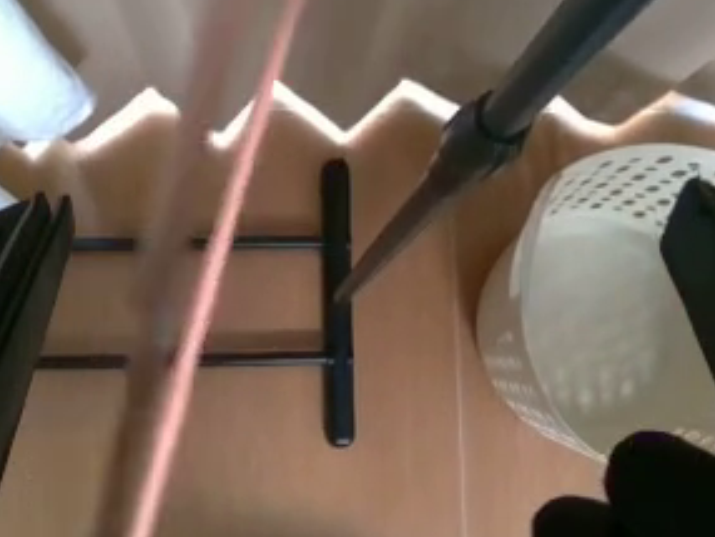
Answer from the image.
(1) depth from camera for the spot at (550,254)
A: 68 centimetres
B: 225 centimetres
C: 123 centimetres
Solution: C
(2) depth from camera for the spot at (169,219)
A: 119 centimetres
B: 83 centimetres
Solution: A
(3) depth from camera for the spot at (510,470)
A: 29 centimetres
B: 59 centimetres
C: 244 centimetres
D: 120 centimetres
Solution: D
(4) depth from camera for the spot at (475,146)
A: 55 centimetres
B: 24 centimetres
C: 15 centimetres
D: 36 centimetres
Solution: D
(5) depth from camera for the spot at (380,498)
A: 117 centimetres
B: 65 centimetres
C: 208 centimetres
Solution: A
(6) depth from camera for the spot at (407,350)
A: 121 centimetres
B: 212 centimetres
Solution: A
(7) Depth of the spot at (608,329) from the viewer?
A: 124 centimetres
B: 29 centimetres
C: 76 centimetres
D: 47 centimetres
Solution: A
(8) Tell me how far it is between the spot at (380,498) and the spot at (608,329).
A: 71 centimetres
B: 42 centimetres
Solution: B
